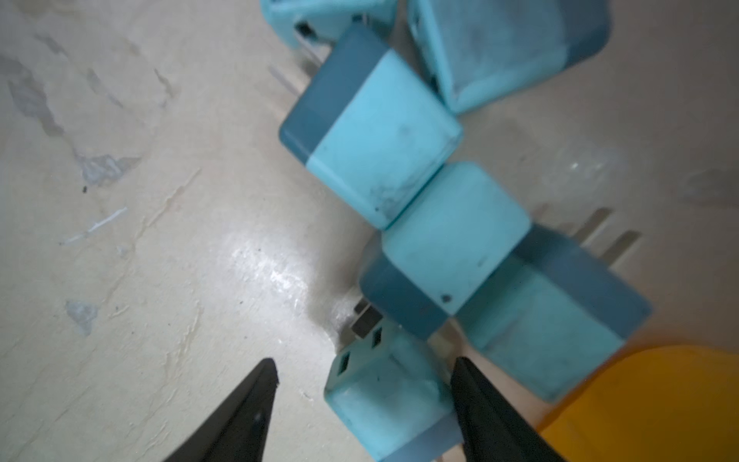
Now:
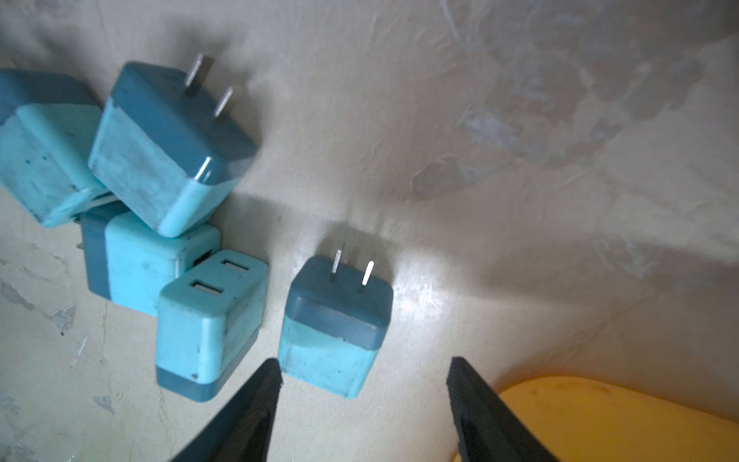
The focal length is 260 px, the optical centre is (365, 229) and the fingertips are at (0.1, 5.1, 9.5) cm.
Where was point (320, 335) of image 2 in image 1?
[570, 309]
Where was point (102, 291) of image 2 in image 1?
[301, 138]
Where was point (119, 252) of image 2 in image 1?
[382, 95]
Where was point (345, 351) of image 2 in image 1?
[590, 337]
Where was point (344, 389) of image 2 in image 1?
[555, 388]
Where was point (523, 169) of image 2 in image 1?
out of view
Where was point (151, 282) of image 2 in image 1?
[394, 156]
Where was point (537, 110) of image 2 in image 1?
out of view
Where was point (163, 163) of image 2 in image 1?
[543, 11]
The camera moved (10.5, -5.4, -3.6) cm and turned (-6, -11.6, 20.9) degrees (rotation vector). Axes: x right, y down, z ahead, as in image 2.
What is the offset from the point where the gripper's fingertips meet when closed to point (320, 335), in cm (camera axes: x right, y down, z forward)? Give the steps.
In image 1: (570, 309)
Lens distortion: small
With the camera's turn undone = (570, 309) rotated by (6, 11.6, -20.9) degrees = (683, 190)
Shift in x = 683 - 320 = 363 px
Pixels from centre = 683 - 365 = 318 px
Depth = (focal length · move right - pixels from centre · move ahead) / shift = (260 · 10.5 - 318 · (-3.6)) / 363 = (2730 - (-1144.8)) / 363 = 3874.8 / 363 = 10.7 cm
Right of the camera ≈ -1.8 cm
Down from the camera ≈ 4.1 cm
Offset = (right, down, depth) - fingertips = (-1.8, 4.1, 10.7) - (0.1, 5.1, 9.5) = (-1.9, -1.0, 1.2) cm
Would the fingertips close on that exact spot? maybe
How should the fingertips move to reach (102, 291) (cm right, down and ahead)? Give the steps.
In image 1: (301, 138)
Lens distortion: small
With the camera's turn undone = (301, 138) rotated by (6, 11.6, -20.9) degrees = (320, 131)
Shift in x = 320 - 102 = 218 px
Pixels from centre = 320 - 365 = -45 px
Depth = (focal length · move right - pixels from centre · move ahead) / shift = (260 · 10.5 - (-45) · (-3.6)) / 218 = (2730 - 162) / 218 = 2568 / 218 = 11.8 cm
Right of the camera ≈ -12.0 cm
Down from the camera ≈ 2.6 cm
Offset = (right, down, depth) - fingertips = (-12.0, 2.6, 11.8) - (0.1, 5.1, 9.5) = (-12.1, -2.5, 2.3) cm
Would the fingertips close on that exact spot? no
